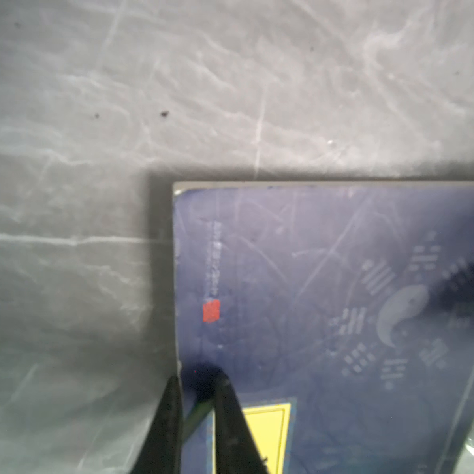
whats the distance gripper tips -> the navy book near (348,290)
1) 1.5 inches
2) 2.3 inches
2) 2.3 inches
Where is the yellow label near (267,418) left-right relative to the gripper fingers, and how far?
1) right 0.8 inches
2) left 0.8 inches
1) right 0.8 inches
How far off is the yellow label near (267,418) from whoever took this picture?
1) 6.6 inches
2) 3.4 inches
2) 3.4 inches
